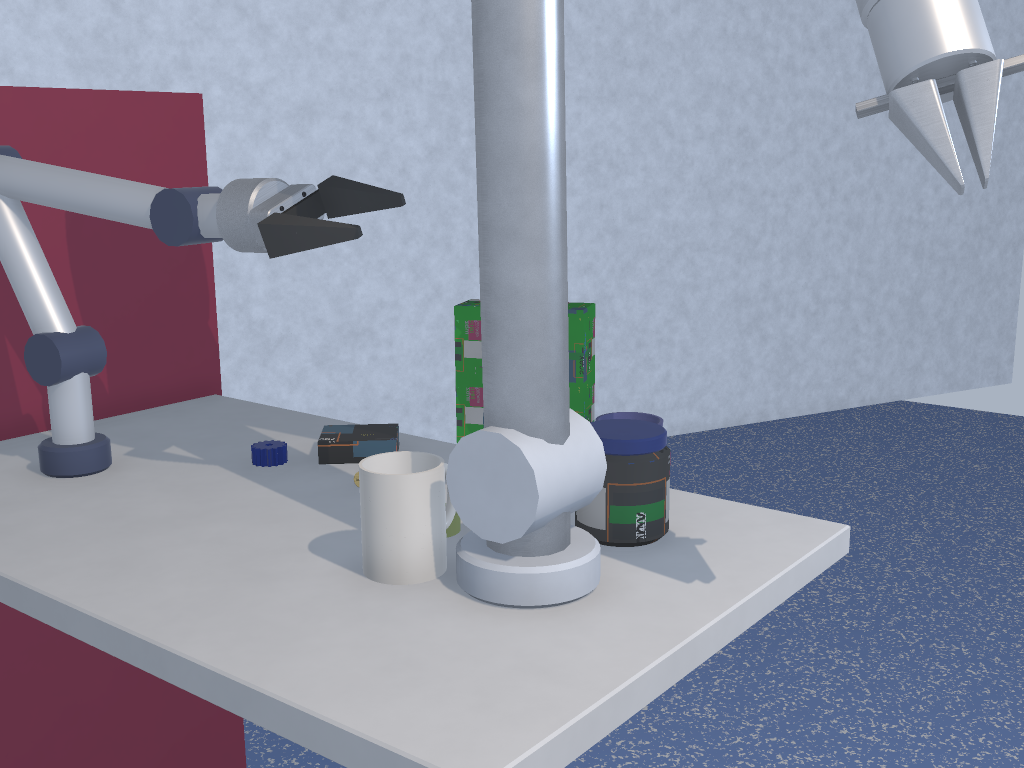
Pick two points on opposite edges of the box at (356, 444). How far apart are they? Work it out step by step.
Physical span: about 9.2 cm
Endpoints: (318, 444), (398, 444)
Span in the image = 398 - 318 = 80 px
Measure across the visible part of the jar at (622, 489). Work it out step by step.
Physical span: about 11.9 cm
Endpoints: (621, 546), (625, 419)
Span in the image = sqrt((625 - 621)^2 + (546 - 419)^2) = 127 px
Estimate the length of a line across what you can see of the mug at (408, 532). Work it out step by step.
Physical span: about 11.9 cm
Endpoints: (405, 451), (410, 584)
Span in the image = sqrt((410 - 405)^2 + (584 - 451)^2) = 133 px
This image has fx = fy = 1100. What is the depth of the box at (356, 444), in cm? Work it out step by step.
Depth = focal length * physical span / span in the image = 1100 * 9.2 / 80 = 126.5 cm
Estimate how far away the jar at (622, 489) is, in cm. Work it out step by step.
Depth = focal length * physical span / span in the image = 1100 * 11.9 / 127 = 103.1 cm
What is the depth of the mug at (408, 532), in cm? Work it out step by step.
Depth = focal length * physical span / span in the image = 1100 * 11.9 / 133 = 98.4 cm
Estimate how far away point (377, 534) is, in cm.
92.1
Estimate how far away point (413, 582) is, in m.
0.93
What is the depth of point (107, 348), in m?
1.50
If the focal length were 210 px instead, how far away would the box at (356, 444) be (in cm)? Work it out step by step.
Depth = focal length * physical span / span in the image = 210 * 9.2 / 80 = 24.1 cm
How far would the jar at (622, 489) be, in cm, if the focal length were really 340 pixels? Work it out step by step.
Depth = focal length * physical span / span in the image = 340 * 11.9 / 127 = 31.9 cm
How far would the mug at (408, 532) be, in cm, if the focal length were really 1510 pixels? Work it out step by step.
Depth = focal length * physical span / span in the image = 1510 * 11.9 / 133 = 135.1 cm
